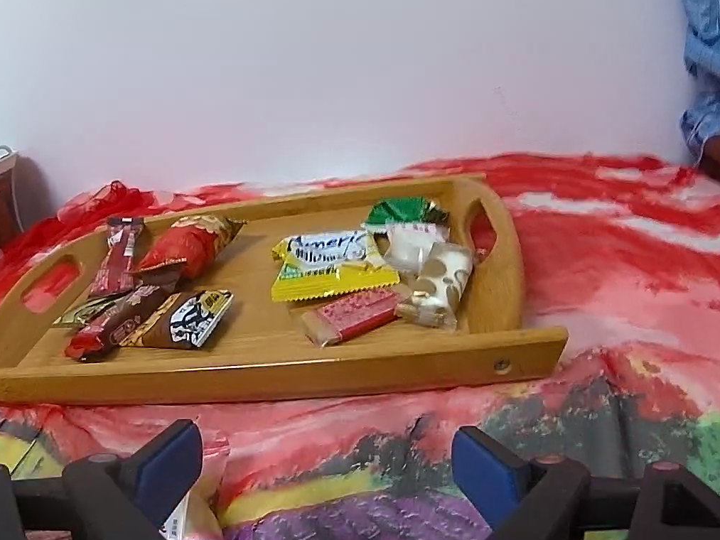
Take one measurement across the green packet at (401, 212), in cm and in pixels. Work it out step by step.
Real span ≈ 5.6 cm
Opposite edges: (366, 218), (441, 207)
Span in the image = √((441 − 366)² + (218 − 207)²) = 76 px
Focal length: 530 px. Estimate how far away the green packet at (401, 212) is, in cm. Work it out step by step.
Depth = focal length × real span ÷ span in the image = 530 × 5.6 ÷ 76 = 39.1 cm
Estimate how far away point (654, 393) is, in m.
0.215
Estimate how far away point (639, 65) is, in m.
0.526
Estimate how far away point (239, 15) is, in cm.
58.4
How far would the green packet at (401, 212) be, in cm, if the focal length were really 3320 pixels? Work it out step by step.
Depth = focal length × real span ÷ span in the image = 3320 × 5.6 ÷ 76 = 244.6 cm
